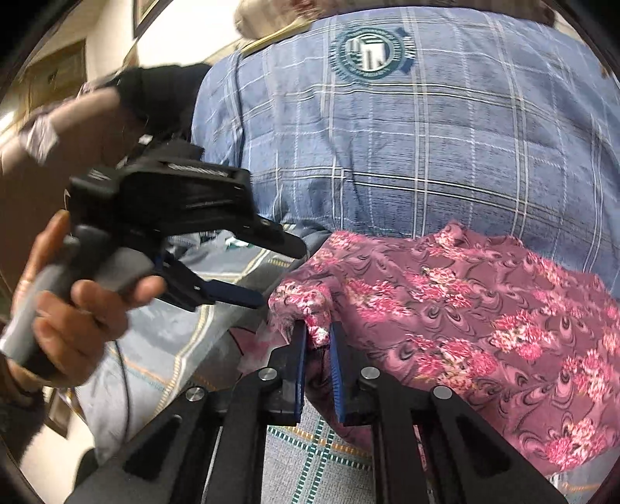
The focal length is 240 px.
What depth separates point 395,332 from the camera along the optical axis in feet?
0.59

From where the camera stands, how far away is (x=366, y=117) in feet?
1.09

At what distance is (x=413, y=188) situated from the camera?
349 millimetres

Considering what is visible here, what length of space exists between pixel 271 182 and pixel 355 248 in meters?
0.26

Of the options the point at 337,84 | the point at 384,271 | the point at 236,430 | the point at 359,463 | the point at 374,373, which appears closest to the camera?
the point at 236,430

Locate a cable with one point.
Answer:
(127, 393)

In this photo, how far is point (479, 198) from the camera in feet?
0.96

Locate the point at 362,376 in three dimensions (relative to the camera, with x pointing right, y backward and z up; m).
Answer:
(0.017, -0.076, -0.039)

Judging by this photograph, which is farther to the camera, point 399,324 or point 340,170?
point 340,170

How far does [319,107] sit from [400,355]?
40.5cm

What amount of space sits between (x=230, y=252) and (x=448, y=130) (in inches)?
17.12

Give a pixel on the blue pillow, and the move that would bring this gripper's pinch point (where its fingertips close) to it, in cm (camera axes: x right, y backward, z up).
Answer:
[387,136], offset (11.9, -20.6, 24.5)

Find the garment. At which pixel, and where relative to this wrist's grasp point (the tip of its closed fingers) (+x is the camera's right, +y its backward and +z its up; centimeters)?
(464, 318), offset (13.8, -5.5, -1.3)

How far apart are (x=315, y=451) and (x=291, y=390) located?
0.12m

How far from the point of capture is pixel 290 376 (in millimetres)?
81

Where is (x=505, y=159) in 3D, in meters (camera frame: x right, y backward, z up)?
(0.291, -0.248, 0.160)

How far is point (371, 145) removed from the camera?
14.06 inches

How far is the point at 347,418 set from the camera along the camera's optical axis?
0.06m

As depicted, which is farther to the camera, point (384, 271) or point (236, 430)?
point (384, 271)

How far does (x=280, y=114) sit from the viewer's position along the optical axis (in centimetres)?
40.0
